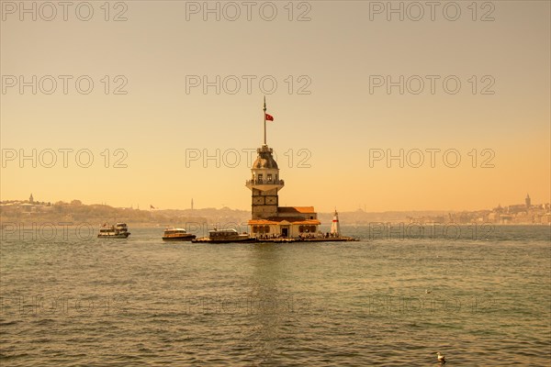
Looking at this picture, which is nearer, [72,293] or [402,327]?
[402,327]

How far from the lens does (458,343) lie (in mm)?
29641

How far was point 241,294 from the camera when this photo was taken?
1754 inches

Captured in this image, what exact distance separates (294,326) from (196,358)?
25.0ft

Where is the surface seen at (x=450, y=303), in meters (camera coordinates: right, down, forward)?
(12.29, 8.42, 41.44)

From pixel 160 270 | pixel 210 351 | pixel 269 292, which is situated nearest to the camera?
pixel 210 351

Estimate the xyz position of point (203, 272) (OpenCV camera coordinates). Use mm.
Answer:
(-7322, 9094, 59906)

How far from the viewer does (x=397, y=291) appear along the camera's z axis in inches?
1843

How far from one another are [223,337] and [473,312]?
16701 millimetres

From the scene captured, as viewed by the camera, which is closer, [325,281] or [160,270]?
[325,281]

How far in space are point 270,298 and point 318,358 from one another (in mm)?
15629

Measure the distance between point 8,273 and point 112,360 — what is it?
43.1 meters

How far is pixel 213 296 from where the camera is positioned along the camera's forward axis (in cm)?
4384

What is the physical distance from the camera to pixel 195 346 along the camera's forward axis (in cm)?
2925

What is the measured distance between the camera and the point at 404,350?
92.4 feet

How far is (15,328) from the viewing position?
110 feet

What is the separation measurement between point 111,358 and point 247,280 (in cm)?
2654

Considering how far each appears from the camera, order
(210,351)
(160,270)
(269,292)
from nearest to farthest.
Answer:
(210,351), (269,292), (160,270)

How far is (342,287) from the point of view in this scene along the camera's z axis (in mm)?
48062

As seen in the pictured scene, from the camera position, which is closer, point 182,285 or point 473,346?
point 473,346

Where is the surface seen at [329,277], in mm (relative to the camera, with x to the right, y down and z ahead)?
(4953, 8678, 54375)

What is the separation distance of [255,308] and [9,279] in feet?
105

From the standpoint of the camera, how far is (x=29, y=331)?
107ft
